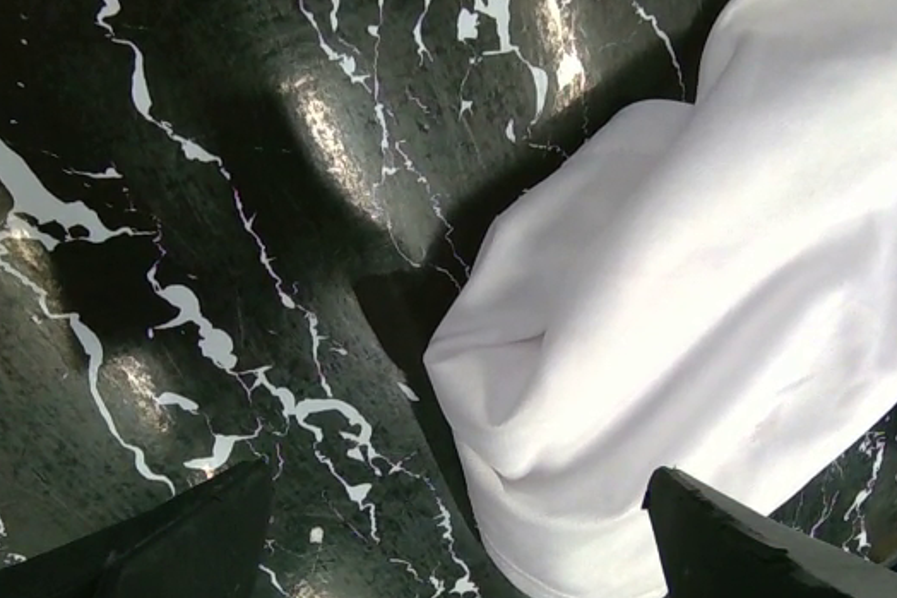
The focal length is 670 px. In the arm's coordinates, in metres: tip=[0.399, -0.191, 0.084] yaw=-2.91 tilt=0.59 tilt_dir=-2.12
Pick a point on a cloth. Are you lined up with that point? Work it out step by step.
Cloth: pixel (743, 269)
Where the gripper would land: (366, 357)
Gap right in the image ≈ 0.116 m
Gap up in the image ≈ 0.024 m
Image right, in the arm's axes = (cos(yaw), sin(yaw)) = (cos(-2.91), sin(-2.91)) = (-0.973, -0.230)
Image up, in the arm's axes = (-sin(yaw), cos(yaw)) = (0.230, -0.973)
Move = gap right × image right + gap up × image up = 0.116 × (-0.973, -0.230) + 0.024 × (0.230, -0.973) = (-0.107, -0.050) m
Target = tip + move = (0.399, -0.191) + (-0.107, -0.050) = (0.292, -0.241) m
Distance to move = √((-0.107)² + (-0.050)²) = 0.118 m
Lined up (within 0.02 m)? 0.118 ≥ 0.02, so no
